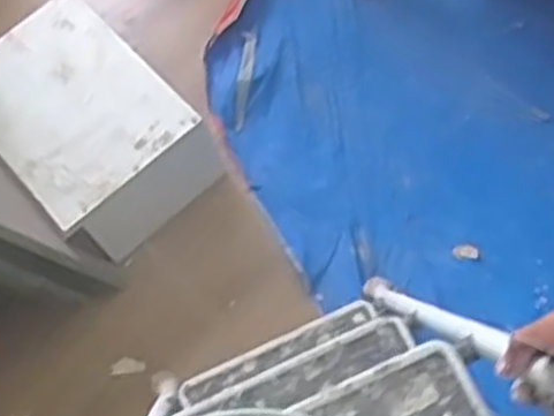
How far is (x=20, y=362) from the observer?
1498 mm

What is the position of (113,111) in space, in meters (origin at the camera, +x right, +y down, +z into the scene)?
(-0.274, -0.162, 1.524)

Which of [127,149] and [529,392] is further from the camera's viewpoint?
[127,149]

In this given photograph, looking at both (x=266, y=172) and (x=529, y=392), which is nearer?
(x=529, y=392)

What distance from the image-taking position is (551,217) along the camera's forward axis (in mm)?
1545

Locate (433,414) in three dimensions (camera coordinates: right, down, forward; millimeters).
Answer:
(128, 168, 746)

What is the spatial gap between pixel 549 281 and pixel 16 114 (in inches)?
37.04

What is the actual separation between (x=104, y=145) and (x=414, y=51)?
0.630 m

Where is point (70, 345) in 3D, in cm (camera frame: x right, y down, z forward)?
(-33.9, 22.5, 151.1)

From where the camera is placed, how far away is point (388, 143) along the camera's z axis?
165.5 centimetres

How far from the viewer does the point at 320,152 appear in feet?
5.433

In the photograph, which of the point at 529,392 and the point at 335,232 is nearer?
the point at 529,392

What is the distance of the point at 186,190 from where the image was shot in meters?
1.568

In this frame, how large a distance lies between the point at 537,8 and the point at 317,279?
0.658m

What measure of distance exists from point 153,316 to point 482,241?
57.5 cm

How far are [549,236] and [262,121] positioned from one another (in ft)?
1.827

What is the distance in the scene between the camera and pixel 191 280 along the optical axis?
1.577m

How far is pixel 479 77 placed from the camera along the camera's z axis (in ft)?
5.399

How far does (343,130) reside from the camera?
65.89 inches

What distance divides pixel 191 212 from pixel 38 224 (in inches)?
10.72

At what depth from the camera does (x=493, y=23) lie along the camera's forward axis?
5.639 ft
